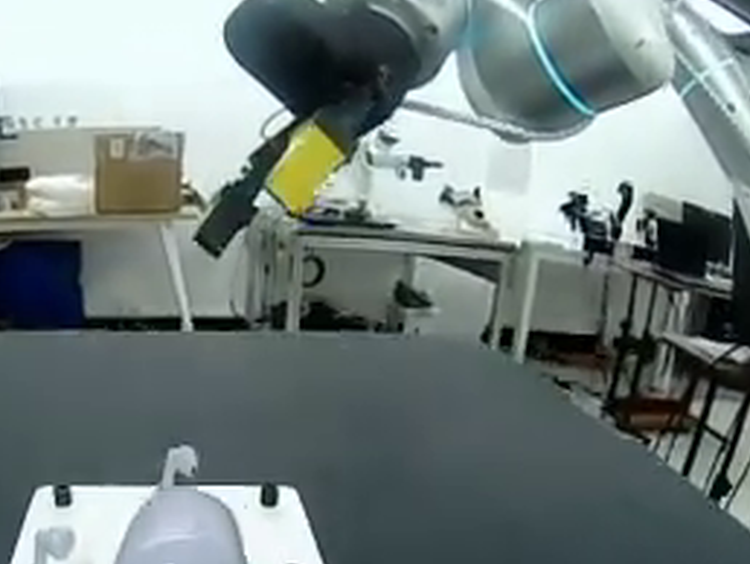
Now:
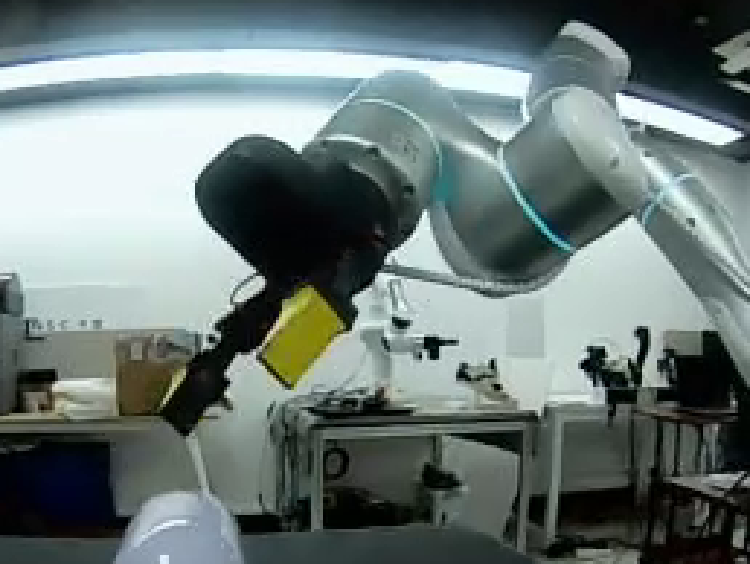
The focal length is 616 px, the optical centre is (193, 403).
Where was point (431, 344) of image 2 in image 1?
[416, 164]
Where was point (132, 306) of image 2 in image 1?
[111, 104]
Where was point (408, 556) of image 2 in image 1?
[441, 366]
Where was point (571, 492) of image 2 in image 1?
[539, 330]
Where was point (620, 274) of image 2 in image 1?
[623, 131]
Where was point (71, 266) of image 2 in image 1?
[47, 65]
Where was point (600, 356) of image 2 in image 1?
[581, 203]
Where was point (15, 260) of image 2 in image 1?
out of view
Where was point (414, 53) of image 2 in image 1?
out of view
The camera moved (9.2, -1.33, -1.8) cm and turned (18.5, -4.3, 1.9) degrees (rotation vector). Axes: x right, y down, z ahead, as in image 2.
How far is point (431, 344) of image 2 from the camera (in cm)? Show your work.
In image 1: (416, 164)
Lens distortion: too large to triangulate
Depth ≈ 256.6 cm
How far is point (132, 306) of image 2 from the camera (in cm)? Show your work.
In image 1: (111, 104)
Lens distortion: too large to triangulate
Depth ≈ 311.2 cm
